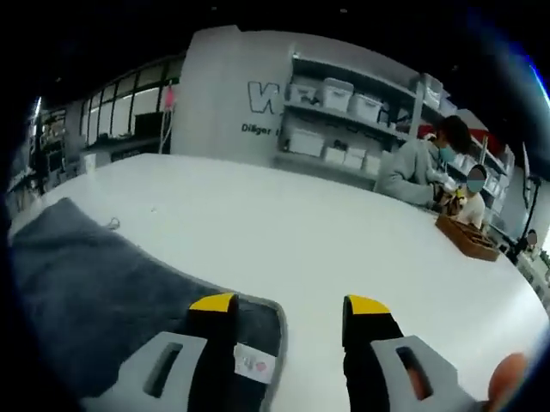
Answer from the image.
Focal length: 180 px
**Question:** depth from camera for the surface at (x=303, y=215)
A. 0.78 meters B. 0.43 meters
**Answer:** B.

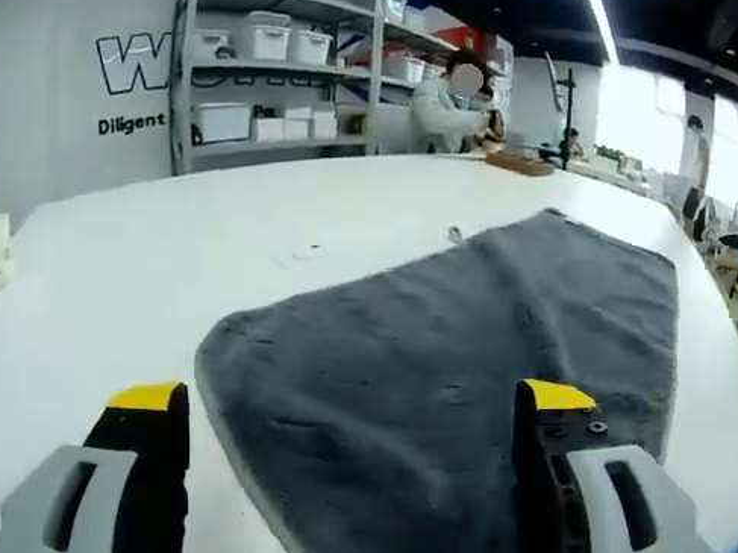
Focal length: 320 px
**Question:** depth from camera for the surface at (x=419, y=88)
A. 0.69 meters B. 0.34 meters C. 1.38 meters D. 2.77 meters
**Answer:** C.

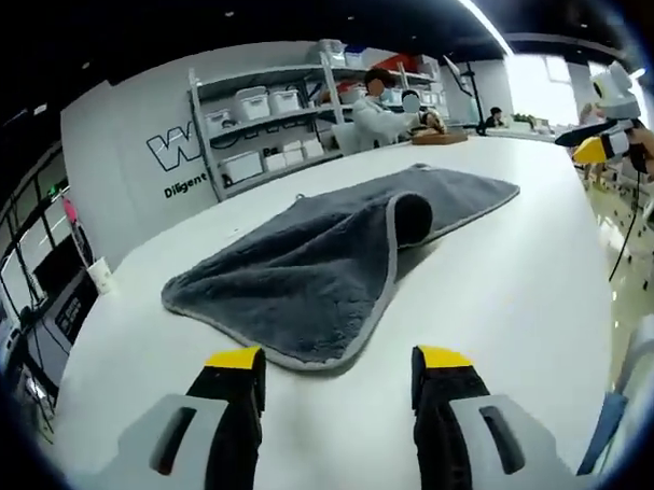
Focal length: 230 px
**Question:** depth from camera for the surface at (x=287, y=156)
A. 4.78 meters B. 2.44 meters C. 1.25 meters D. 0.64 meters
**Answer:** B.

